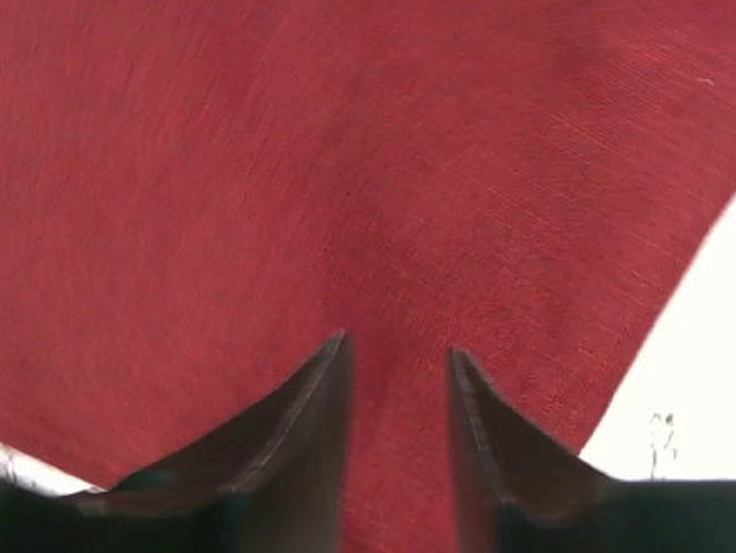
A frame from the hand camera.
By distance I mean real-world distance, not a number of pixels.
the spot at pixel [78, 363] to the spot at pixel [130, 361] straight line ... 14 mm
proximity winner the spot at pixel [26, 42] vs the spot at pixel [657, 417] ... the spot at pixel [26, 42]
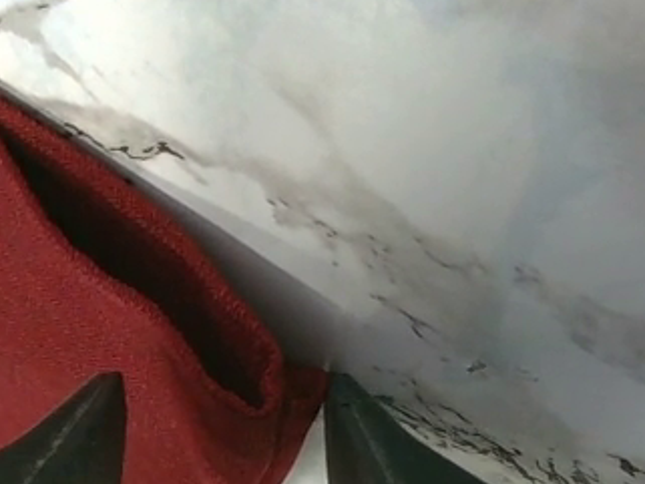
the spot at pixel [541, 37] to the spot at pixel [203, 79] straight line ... 53 mm
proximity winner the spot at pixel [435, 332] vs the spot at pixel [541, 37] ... the spot at pixel [541, 37]
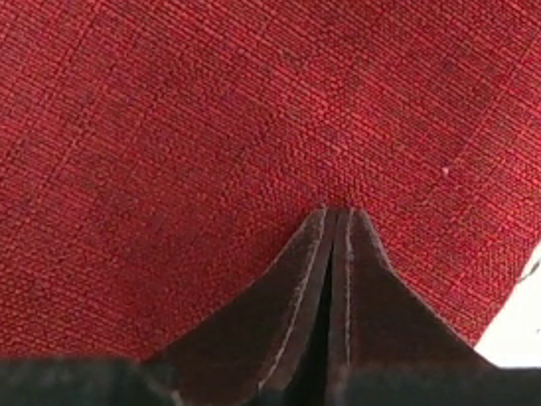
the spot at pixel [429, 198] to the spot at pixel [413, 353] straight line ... 79 mm
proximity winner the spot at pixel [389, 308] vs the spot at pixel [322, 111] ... the spot at pixel [389, 308]
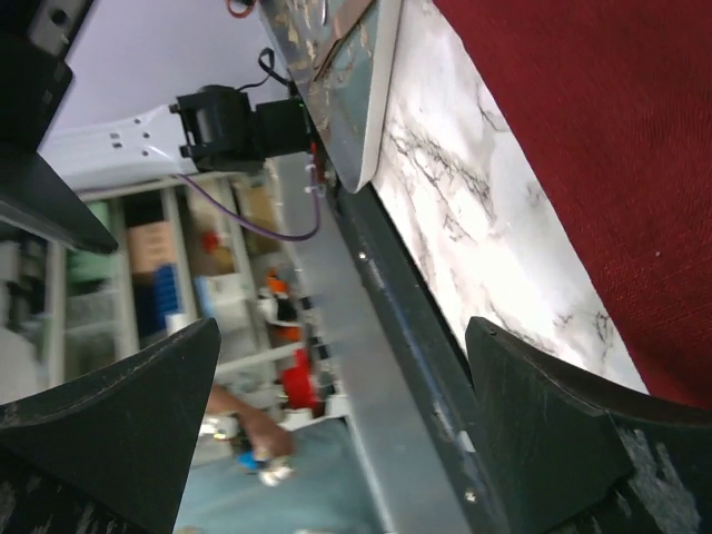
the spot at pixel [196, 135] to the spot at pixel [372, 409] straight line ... 421 mm
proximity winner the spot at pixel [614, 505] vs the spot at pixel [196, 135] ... the spot at pixel [614, 505]
